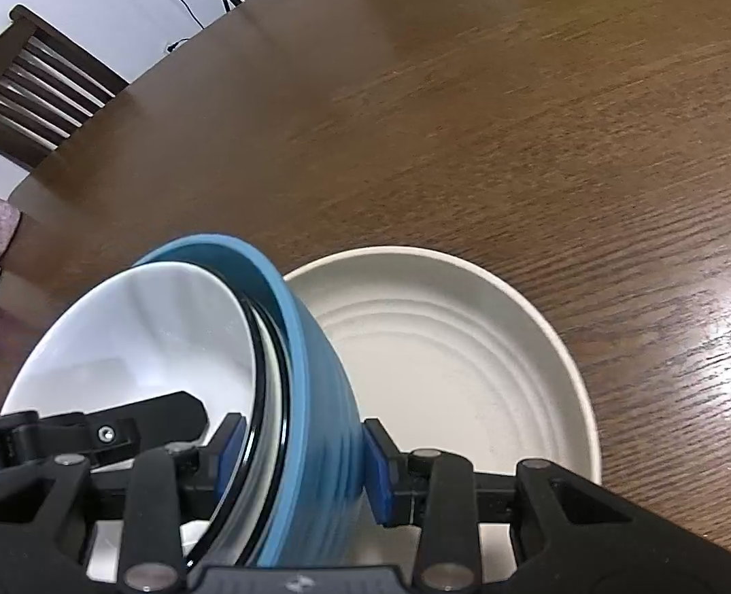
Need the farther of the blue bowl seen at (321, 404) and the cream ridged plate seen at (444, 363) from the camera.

The cream ridged plate

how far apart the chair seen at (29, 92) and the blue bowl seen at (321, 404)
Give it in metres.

Around 1.133 m

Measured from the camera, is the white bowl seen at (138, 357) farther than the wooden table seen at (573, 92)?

Nope

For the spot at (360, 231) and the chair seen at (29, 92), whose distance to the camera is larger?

The chair seen at (29, 92)

